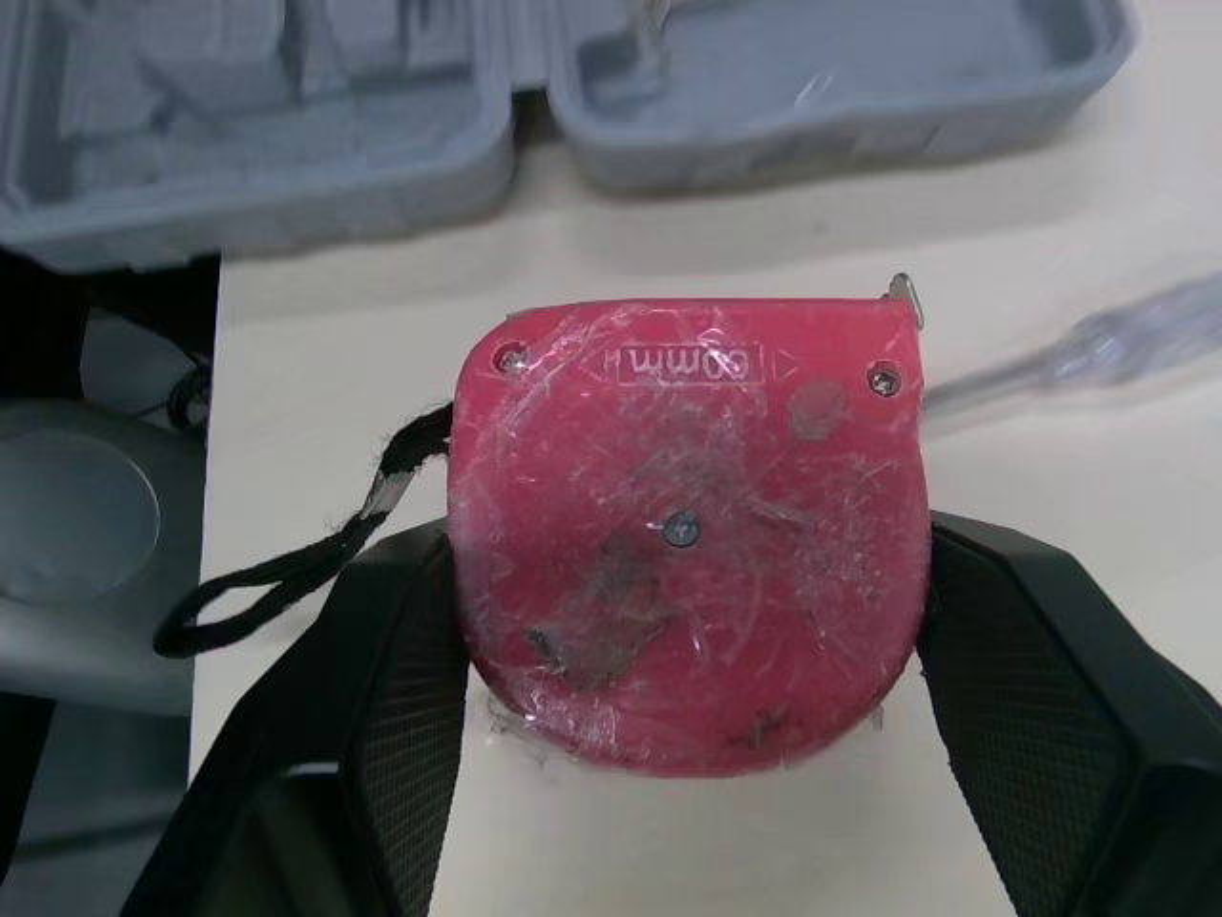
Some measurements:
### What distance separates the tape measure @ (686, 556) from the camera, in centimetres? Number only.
8.5

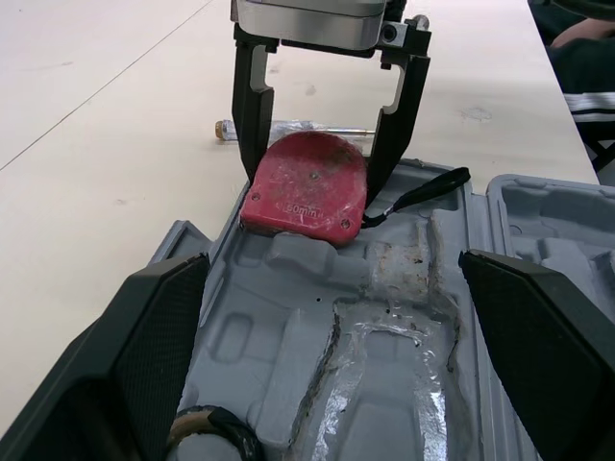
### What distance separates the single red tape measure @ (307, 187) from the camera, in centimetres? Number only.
18.5

